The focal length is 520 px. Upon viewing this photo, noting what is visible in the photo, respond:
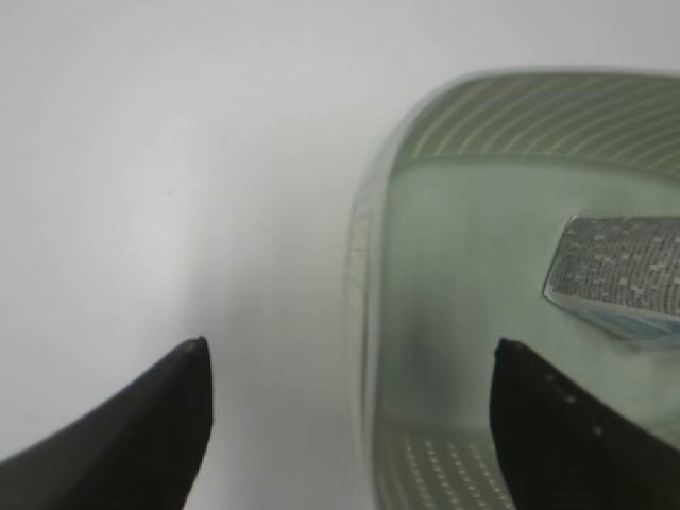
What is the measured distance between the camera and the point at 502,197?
0.776 ft

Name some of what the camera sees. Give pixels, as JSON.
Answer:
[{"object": "milk", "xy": [622, 276]}]

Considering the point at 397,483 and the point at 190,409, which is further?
the point at 397,483

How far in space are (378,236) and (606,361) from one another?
126mm

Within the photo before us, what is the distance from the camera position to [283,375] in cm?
22.2

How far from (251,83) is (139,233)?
0.075 m

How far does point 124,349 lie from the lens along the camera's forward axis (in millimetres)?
210

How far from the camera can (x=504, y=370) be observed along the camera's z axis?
11.0cm

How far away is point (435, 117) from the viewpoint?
0.744ft

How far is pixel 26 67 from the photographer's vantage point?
0.651 feet

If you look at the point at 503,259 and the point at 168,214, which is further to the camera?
the point at 503,259

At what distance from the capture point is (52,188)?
20.2 cm

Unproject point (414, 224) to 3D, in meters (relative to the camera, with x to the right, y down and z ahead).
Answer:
(0.033, -0.006, 0.229)

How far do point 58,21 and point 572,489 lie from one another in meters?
0.221

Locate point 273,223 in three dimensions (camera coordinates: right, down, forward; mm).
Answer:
(-28, -6, 219)

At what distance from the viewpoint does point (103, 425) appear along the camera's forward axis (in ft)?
0.269

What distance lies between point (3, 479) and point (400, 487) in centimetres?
18.2
